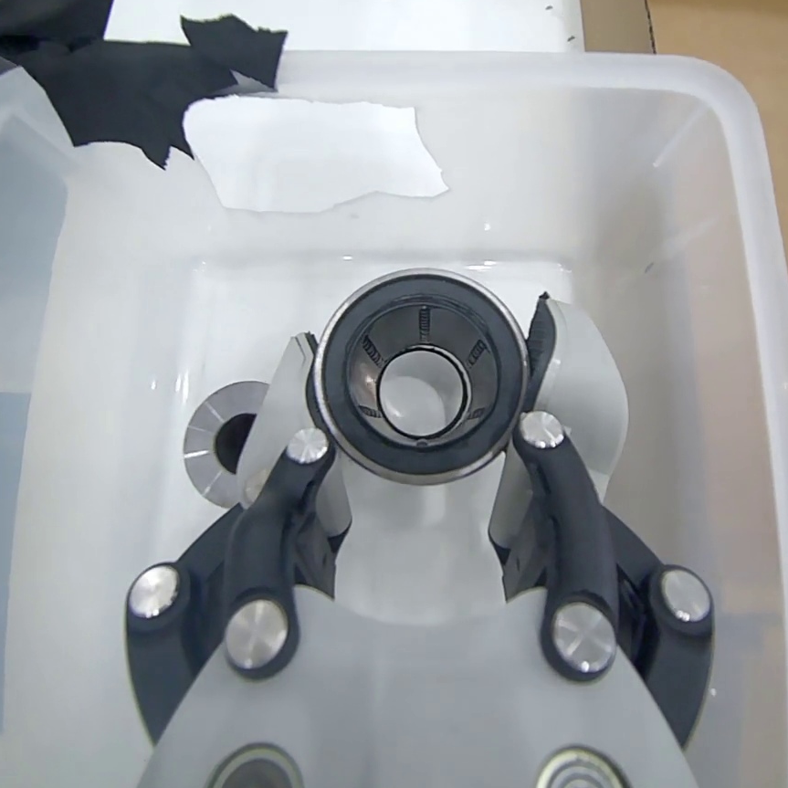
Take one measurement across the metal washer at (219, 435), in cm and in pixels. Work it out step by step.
Physical size ≈ 3.4 cm
Endpoints: (204, 498), (233, 383)
Size in the image = sqrt((233 - 204)^2 + (498 - 383)^2) = 119 px
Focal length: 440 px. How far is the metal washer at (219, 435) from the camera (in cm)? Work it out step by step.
Distance = focal length * physical size / size in the image = 440 * 3.4 / 119 = 12.6 cm
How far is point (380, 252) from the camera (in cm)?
19.3
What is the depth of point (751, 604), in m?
0.088
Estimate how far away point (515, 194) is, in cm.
15.1
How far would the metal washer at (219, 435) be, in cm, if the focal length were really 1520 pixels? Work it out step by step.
Distance = focal length * physical size / size in the image = 1520 * 3.4 / 119 = 43.4 cm
